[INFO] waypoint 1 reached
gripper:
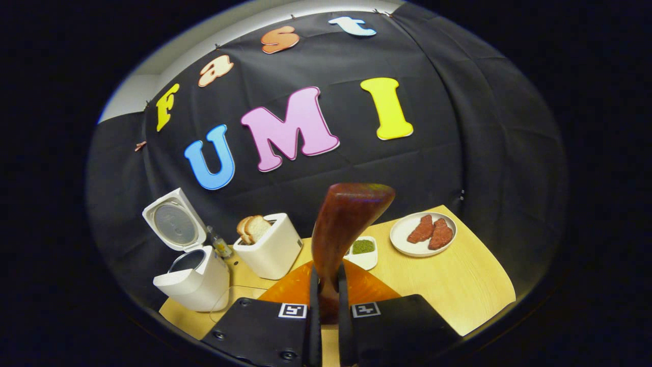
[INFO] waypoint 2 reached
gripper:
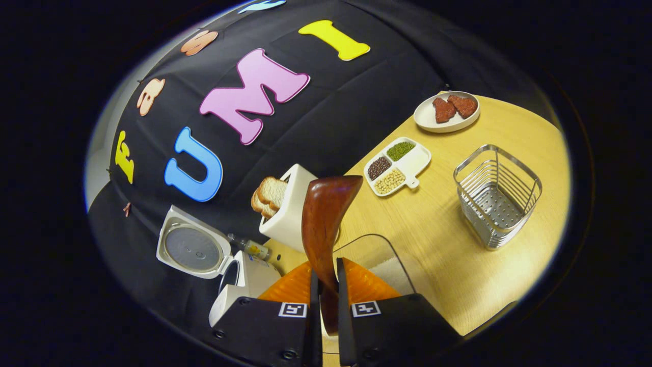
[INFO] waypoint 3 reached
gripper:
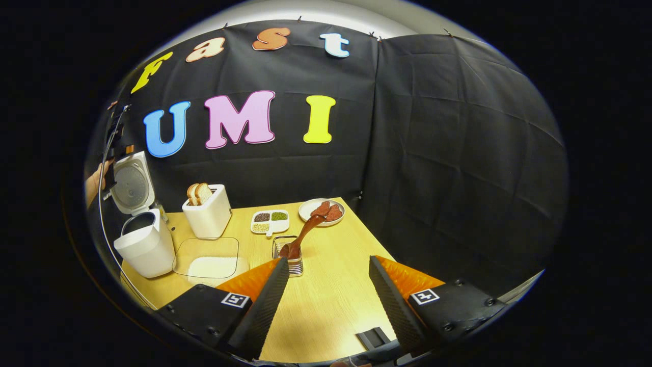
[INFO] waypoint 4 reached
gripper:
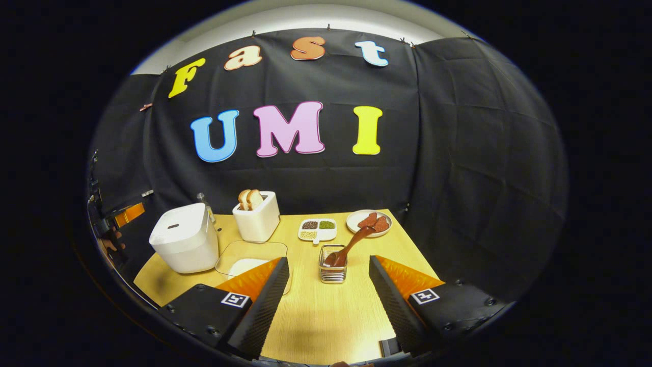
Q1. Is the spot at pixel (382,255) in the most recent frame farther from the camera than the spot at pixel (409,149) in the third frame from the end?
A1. yes

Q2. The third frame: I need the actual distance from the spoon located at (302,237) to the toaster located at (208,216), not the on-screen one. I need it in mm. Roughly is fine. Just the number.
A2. 366

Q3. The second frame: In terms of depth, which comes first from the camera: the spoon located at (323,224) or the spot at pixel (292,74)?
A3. spoon located at (323,224)

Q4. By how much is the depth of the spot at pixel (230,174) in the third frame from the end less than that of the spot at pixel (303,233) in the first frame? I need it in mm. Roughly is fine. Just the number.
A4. 149

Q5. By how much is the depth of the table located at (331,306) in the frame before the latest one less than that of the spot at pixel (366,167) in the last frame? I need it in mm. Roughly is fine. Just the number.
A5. 593

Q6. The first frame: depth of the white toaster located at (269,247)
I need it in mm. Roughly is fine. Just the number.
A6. 405

